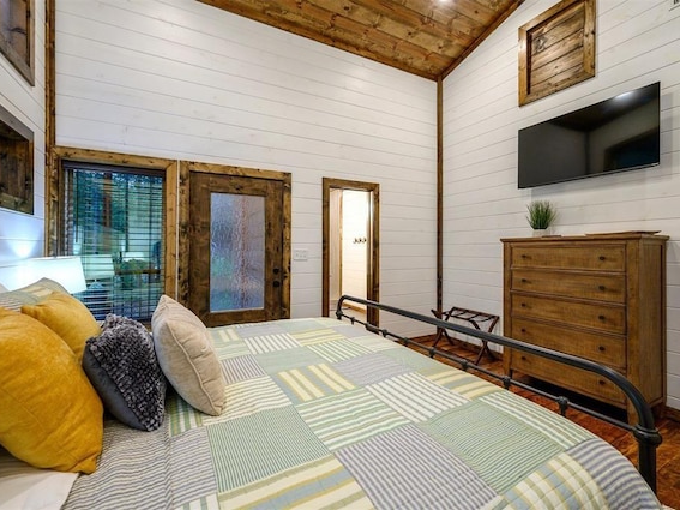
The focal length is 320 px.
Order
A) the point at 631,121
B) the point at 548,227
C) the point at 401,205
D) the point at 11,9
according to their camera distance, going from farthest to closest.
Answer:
the point at 401,205
the point at 548,227
the point at 631,121
the point at 11,9

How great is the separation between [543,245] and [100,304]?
3846 millimetres

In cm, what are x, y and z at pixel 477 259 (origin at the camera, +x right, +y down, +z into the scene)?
(163, 6, 387)

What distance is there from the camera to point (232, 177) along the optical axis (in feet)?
10.5

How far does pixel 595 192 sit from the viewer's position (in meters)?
2.85

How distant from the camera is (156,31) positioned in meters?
2.91

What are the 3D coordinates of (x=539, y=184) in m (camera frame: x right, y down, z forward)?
(1.92, -0.69, 3.17)

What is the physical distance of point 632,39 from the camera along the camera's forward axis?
2628mm

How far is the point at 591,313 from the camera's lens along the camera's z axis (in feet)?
7.93

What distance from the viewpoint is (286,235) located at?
11.3 feet

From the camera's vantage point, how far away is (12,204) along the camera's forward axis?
1.90 meters

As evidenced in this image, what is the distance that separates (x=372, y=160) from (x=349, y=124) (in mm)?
499

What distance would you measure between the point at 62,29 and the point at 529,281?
4.39 meters

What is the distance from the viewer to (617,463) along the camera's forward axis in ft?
3.03

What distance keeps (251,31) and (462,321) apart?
3997 millimetres

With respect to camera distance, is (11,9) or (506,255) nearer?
(11,9)

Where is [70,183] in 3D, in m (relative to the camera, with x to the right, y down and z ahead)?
(-2.28, -0.61, 2.68)

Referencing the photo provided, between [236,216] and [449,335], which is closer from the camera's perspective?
[236,216]

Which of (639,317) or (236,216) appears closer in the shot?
(639,317)

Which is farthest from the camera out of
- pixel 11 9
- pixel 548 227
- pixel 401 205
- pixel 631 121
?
pixel 401 205

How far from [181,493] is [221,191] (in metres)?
2.80

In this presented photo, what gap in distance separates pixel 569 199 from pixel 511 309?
1147 millimetres

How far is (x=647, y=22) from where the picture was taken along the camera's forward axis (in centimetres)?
254
